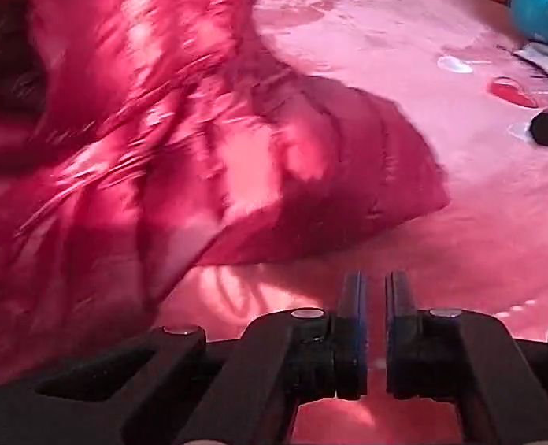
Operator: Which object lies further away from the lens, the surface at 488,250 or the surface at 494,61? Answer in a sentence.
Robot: Of the surface at 488,250 and the surface at 494,61, the more distant from the viewpoint is the surface at 494,61.
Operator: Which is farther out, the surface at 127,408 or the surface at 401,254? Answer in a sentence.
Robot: Of the two, the surface at 127,408 and the surface at 401,254, the farther is the surface at 401,254.
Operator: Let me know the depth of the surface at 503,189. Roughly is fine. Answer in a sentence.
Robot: Looking through the camera, the surface at 503,189 is about 549 mm away.
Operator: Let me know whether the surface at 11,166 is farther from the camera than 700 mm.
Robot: No.
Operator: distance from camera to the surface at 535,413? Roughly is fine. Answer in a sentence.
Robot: Seen from the camera, the surface at 535,413 lies at a depth of 67 mm.
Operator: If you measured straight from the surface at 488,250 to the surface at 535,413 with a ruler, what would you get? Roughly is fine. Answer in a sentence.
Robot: In the real scene, the surface at 488,250 and the surface at 535,413 are separated by 427 mm, point to point.
